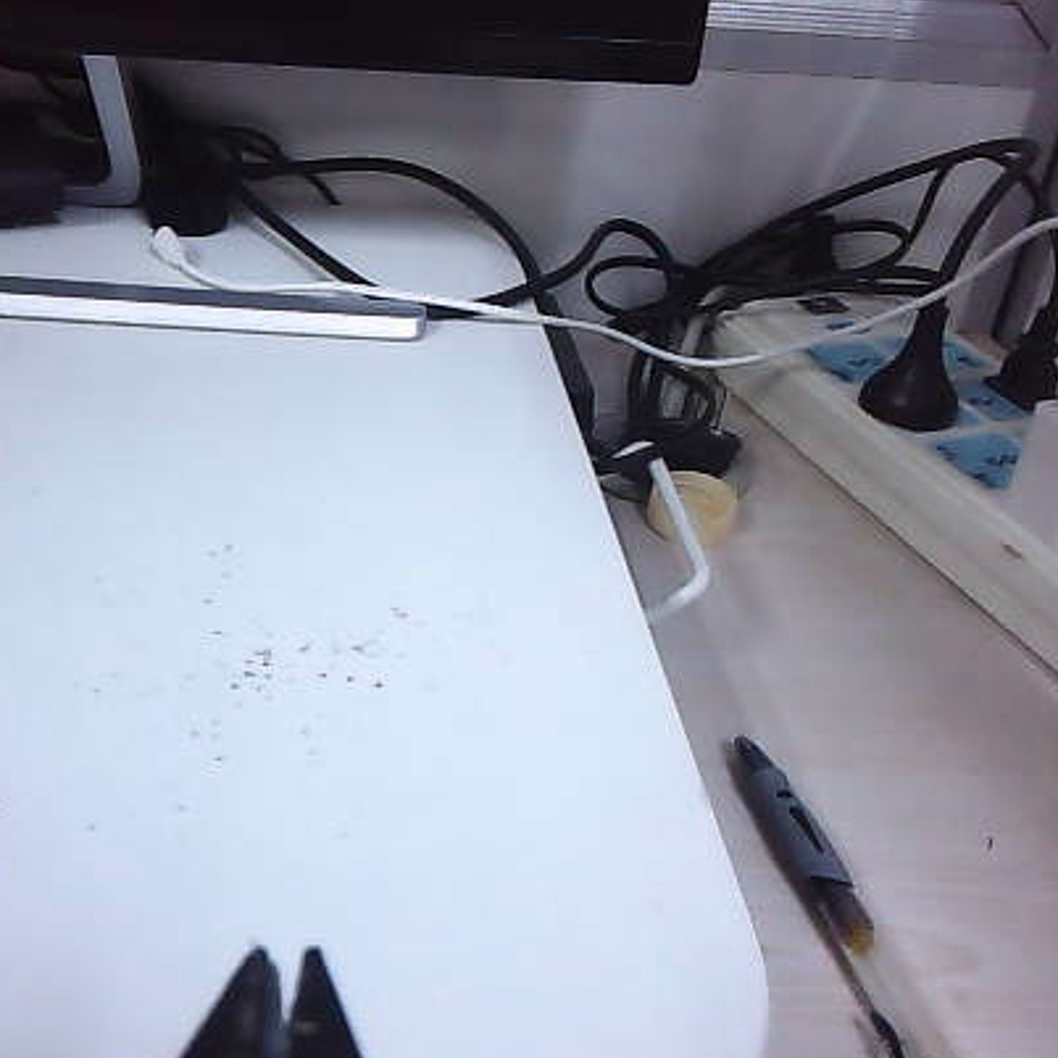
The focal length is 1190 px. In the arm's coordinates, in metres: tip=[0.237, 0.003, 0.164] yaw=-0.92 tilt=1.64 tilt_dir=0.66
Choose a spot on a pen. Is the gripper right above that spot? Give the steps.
Pen: pixel (804, 840)
Spot straight below the gripper: below the image
Offset right in the image ≈ 0.114 m
Offset up in the image ≈ 0.167 m
Image right, in the arm's axes = (cos(yaw), sin(yaw)) = (cos(-0.92), sin(-0.92)) = (0.606, -0.796)
Image up, in the arm's axes = (-sin(yaw), cos(yaw)) = (0.796, 0.606)
Move = offset right · image right + offset up · image up = 0.114 · (0.606, -0.796) + 0.167 · (0.796, 0.606) = (0.202, 0.010) m
Goal = tip + move = (0.237, 0.003) + (0.202, 0.010) = (0.439, 0.013) m
Distance to move = √(0.202² + 0.010²) = 0.202 m
Lined up (within 0.02 m)? 0.202 ≥ 0.02, so no
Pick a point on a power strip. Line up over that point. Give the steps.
Power strip: pixel (982, 435)
Spot straight below the gripper: below the image
Offset right in the image ≈ 0.225 m
Offset up in the image ≈ 0.350 m
Image right, in the arm's axes = (cos(yaw), sin(yaw)) = (cos(-0.92), sin(-0.92)) = (0.606, -0.796)
Image up, in the arm's axes = (-sin(yaw), cos(yaw)) = (0.796, 0.606)
Move = offset right · image right + offset up · image up = 0.225 · (0.606, -0.796) + 0.350 · (0.796, 0.606) = (0.415, 0.033) m
Goal = tip + move = (0.237, 0.003) + (0.415, 0.033) = (0.652, 0.036) m
Distance to move = √(0.415² + 0.033²) = 0.416 m
Lined up before the move (within 0.02 m)? 0.416 ≥ 0.02, so no
